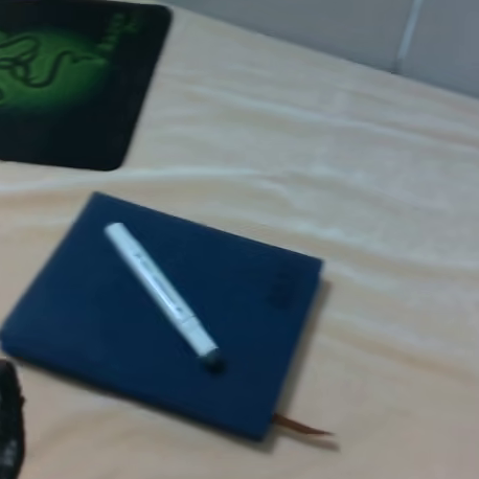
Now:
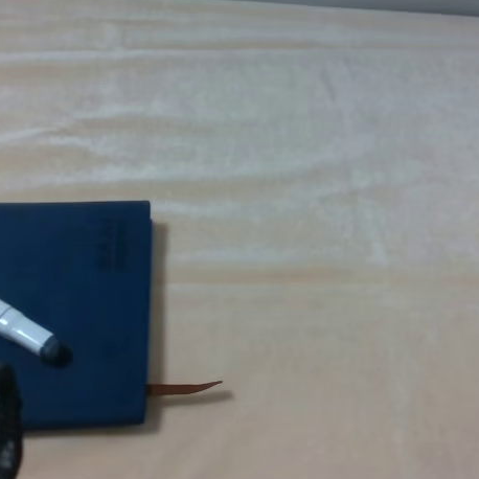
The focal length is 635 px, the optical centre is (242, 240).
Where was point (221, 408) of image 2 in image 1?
[325, 454]
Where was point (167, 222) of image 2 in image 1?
[333, 281]
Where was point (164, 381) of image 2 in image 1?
[287, 415]
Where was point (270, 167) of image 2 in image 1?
[439, 260]
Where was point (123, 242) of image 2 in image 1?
[291, 289]
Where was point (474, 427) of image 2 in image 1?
out of view
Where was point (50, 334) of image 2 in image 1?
[214, 346]
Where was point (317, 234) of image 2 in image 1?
[461, 335]
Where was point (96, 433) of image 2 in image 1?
[224, 435]
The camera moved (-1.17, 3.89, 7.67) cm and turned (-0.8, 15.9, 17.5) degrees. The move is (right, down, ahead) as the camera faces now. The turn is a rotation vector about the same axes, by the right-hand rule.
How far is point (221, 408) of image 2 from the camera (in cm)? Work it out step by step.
In image 1: (325, 454)
Lens distortion: small
Without the rotation = (325, 454) rotated by (0.8, -15.9, -17.5) degrees = (209, 434)
Disparity in y = 434 - 408 = 26 px
Pixels from centre = 434 - 240 = 194 px
Depth = (focal length · move down - pixels from centre · move ahead) / disparity = (635 · 3.89 - 194 · 7.67) / 26 = (2470.15 - 1487.98) / 26 = 982.17 / 26 = 37.8 cm
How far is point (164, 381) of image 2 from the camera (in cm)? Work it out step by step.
In image 1: (287, 415)
Lens distortion: small
Without the rotation = (287, 415) rotated by (0.8, -15.9, -17.5) degrees = (162, 412)
Disparity in y = 412 - 381 = 31 px
Pixels from centre = 412 - 240 = 172 px
Depth = (focal length · move down - pixels from centre · move ahead) / disparity = (635 · 3.89 - 172 · 7.67) / 31 = (2470.15 - 1319.24) / 31 = 1150.91 / 31 = 37.1 cm
